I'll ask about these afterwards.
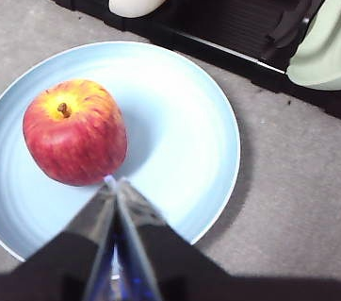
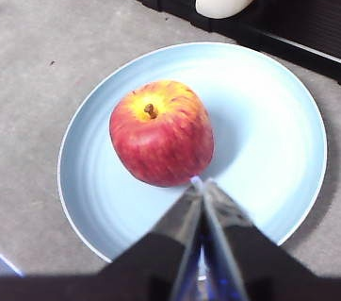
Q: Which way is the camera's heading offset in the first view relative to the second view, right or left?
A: right
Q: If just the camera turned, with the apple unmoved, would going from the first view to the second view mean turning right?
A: no
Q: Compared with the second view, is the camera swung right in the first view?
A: yes
